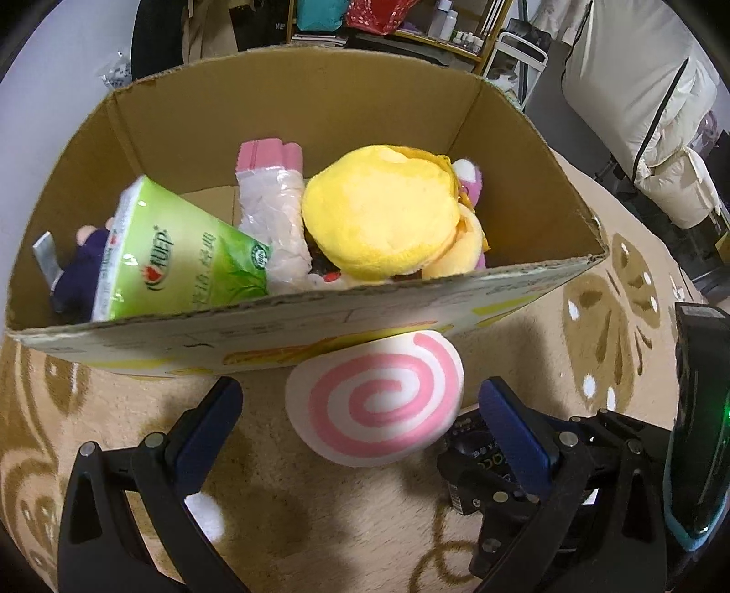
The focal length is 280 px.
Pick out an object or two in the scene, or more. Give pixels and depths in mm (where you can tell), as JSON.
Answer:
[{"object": "cardboard box", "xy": [292, 319], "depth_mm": 67}, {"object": "pink-white pack", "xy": [273, 219], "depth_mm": 136}, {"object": "dark doll", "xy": [81, 269]}, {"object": "green tissue pack", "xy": [182, 259], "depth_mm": 79}, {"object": "white jacket", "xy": [638, 91]}, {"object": "yellow plush", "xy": [381, 214], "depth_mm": 117}]

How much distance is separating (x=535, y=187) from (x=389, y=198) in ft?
0.294

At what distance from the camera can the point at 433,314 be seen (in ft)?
0.322

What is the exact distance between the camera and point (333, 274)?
13.2 centimetres

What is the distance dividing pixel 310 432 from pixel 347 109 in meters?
0.180

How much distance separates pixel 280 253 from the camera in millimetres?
128

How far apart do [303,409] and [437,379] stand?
5.8 cm

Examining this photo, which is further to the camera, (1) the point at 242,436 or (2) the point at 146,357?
(1) the point at 242,436

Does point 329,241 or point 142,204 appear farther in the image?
point 329,241

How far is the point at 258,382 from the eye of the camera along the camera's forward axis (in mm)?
149

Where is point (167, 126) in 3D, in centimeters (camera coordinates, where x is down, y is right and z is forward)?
(-10.6, -12.0, 11.9)

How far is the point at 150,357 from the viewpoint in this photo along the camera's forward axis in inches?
3.06

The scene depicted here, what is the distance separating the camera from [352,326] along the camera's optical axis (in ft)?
0.289

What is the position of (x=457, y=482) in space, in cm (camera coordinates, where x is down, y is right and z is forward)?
(9.2, 4.8, 11.2)

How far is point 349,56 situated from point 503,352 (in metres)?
0.218

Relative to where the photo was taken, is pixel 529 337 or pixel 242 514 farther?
pixel 529 337

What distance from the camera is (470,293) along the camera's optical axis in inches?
3.17

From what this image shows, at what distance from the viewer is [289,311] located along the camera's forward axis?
0.061 meters
